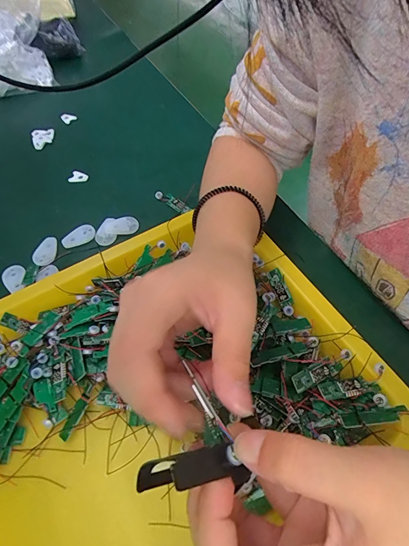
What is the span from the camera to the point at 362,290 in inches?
12.40

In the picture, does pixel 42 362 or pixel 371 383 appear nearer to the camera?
pixel 371 383

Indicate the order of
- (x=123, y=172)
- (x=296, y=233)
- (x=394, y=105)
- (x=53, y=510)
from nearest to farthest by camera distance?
(x=394, y=105) → (x=53, y=510) → (x=296, y=233) → (x=123, y=172)

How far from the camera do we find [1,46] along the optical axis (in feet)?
1.763

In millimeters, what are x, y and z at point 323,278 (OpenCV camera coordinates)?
(112, 5, 327)

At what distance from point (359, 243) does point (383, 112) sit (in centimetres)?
10.3

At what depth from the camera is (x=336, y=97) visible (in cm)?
25.0

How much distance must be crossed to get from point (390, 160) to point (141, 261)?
0.211 m

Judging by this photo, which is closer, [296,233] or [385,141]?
[385,141]

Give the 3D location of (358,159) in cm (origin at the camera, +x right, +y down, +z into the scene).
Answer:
(10.8, -8.0, 24.6)

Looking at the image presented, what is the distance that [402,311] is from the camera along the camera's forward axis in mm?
279

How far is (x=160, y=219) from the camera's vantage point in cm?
39.6

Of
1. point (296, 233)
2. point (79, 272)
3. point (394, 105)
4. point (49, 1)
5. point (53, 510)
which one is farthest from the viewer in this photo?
point (49, 1)

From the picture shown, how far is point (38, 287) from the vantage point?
306 millimetres

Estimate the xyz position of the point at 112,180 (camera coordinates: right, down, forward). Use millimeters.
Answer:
(-115, -116, 440)

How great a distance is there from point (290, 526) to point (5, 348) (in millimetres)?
247

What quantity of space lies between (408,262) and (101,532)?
279mm

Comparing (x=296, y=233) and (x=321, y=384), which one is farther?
(x=296, y=233)

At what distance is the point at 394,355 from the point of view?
0.284 metres

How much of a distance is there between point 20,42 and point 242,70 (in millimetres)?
452

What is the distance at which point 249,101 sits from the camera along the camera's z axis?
0.292m

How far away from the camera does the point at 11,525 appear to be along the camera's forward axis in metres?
0.232

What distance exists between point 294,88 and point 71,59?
0.521m
